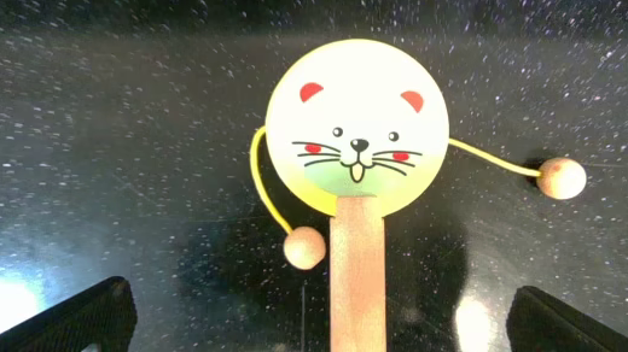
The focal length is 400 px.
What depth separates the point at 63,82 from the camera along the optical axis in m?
0.117

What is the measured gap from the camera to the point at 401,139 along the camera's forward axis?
10.6 cm

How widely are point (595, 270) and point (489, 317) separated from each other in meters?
0.035

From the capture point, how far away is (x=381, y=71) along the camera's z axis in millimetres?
105

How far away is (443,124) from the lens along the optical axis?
10.7 centimetres

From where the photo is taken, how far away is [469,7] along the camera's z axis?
116mm

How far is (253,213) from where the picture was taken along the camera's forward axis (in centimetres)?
11.8

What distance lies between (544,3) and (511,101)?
0.104 feet

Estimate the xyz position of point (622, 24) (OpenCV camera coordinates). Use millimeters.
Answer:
(93, -46, 116)

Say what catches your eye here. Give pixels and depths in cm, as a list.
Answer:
- rattle drum (358, 145): 10.6 cm

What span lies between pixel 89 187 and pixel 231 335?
6.1cm

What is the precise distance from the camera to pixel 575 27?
0.116 metres

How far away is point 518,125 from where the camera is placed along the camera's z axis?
0.117m

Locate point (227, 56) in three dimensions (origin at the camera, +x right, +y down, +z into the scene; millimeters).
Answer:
(-26, -36, 117)

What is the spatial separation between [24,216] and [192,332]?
60mm
